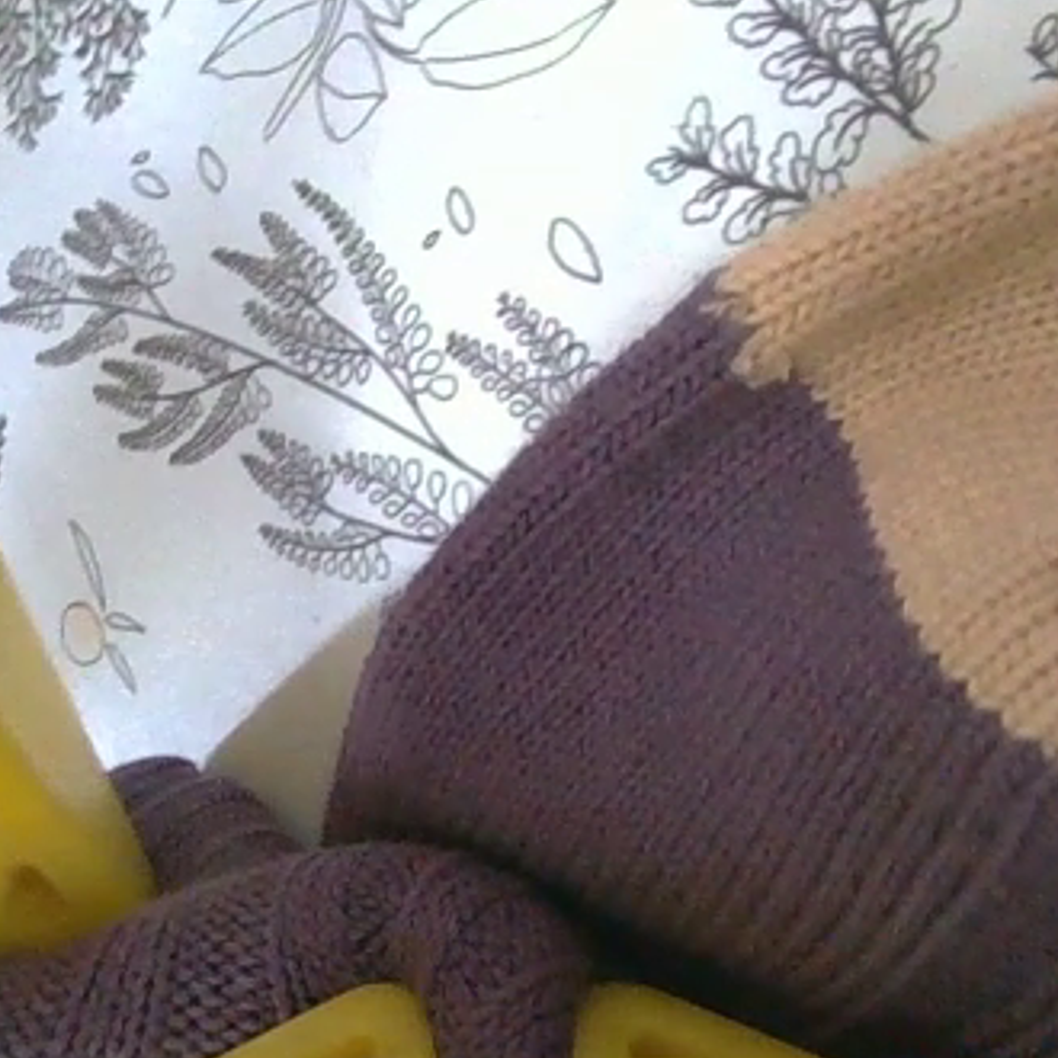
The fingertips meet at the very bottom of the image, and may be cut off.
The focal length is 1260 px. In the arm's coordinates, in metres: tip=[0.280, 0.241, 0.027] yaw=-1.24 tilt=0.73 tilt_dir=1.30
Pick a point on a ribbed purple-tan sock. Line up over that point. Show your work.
Ribbed purple-tan sock: pixel (668, 671)
Where the gripper would land: (635, 968)
Gap right in the picture ≈ 0.015 m
Gap up in the picture ≈ 0.030 m
Picture right, in the arm's axes = (cos(yaw), sin(yaw)) = (cos(-1.24), sin(-1.24)) = (0.325, -0.946)
Picture up, in the arm's axes = (-sin(yaw), cos(yaw)) = (0.946, 0.325)
Move = gap right × picture right + gap up × picture up = 0.015 × (0.325, -0.946) + 0.030 × (0.946, 0.325) = (0.033, -0.004) m
Goal = tip + move = (0.280, 0.241) + (0.033, -0.004) = (0.313, 0.237) m
Length of the move = √(0.033² + (-0.004)²) = 0.033 m
Lined up before the move (within 0.02 m)? 0.033 ≥ 0.02, so no
